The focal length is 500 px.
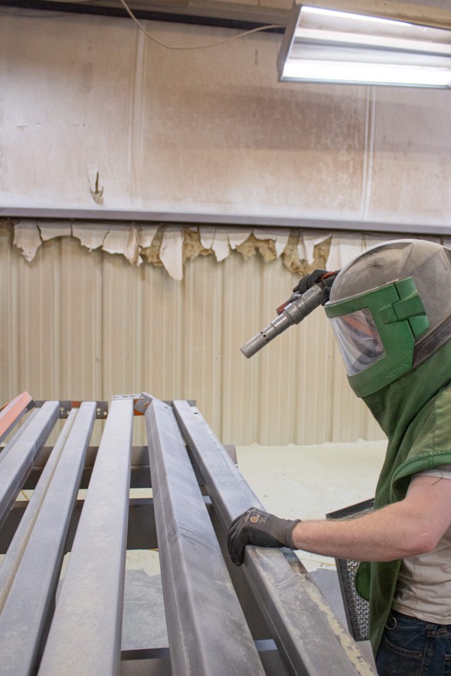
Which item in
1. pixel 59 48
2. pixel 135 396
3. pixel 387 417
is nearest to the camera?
pixel 387 417

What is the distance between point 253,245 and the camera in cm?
376

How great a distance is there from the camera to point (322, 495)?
3.23 metres

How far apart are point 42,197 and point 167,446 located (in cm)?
270

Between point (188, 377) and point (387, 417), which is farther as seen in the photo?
point (188, 377)

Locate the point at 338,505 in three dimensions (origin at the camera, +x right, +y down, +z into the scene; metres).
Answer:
(0.70, 1.03, 3.08)

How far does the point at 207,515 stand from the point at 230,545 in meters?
0.13

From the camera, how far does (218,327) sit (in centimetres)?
380

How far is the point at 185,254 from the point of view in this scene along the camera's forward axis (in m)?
3.69

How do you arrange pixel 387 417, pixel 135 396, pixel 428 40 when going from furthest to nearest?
pixel 428 40
pixel 135 396
pixel 387 417

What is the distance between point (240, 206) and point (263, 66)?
1046 millimetres

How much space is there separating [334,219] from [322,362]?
1100 mm

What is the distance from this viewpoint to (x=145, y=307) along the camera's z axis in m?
3.72

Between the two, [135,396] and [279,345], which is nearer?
[135,396]

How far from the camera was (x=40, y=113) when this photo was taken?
3601mm

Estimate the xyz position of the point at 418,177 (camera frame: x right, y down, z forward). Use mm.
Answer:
(1543, -1288, 4011)

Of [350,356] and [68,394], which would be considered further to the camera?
[68,394]

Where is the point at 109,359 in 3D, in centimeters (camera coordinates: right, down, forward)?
(-85, 16, 372)

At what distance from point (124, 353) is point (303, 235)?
160 centimetres

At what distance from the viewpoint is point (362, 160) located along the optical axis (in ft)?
12.9

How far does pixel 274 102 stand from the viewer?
3.79 metres

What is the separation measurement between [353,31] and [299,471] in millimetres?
2815

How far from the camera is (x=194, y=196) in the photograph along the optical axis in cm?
375
